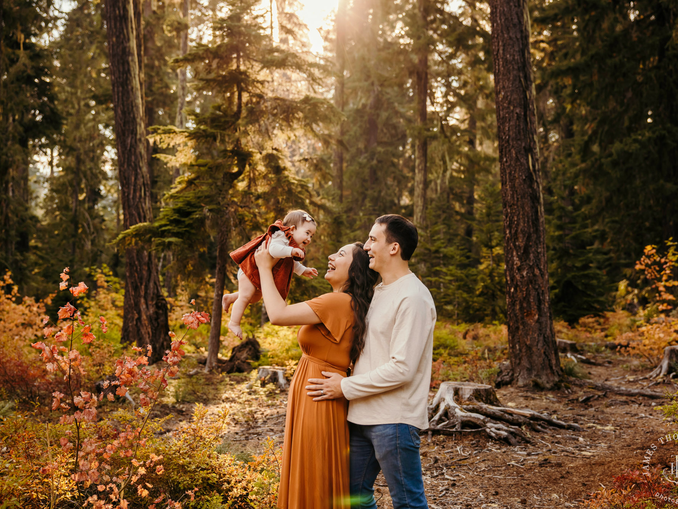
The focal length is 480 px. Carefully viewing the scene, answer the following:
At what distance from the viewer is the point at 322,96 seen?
995cm

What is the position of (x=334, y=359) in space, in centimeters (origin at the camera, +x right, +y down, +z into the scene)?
(-2, 53, 239)

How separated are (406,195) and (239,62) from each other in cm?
1659

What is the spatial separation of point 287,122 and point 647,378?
729 cm

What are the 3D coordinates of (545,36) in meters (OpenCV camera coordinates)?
(6.78, -7.16, 15.69)

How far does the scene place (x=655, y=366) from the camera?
7724 millimetres

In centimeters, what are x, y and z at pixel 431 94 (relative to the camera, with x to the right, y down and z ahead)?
(312, -541, 1613)

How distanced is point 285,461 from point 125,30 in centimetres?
913

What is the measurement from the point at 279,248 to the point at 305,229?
0.35 metres

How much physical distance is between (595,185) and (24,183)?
18.4 meters

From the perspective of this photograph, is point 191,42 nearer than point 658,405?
No

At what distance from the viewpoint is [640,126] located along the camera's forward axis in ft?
41.9

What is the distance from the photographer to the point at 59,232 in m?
18.6

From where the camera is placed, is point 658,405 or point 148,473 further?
point 658,405

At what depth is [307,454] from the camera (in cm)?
224

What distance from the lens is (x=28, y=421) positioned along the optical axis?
4.84 m

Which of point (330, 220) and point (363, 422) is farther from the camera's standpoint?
point (330, 220)

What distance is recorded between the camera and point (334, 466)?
2.25m

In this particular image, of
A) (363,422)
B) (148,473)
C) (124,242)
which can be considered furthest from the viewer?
(124,242)

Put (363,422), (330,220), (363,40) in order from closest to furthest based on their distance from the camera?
(363,422) → (330,220) → (363,40)

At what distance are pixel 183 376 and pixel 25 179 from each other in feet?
40.6

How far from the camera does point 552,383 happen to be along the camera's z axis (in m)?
6.64

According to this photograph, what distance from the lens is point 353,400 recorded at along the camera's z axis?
7.75 feet
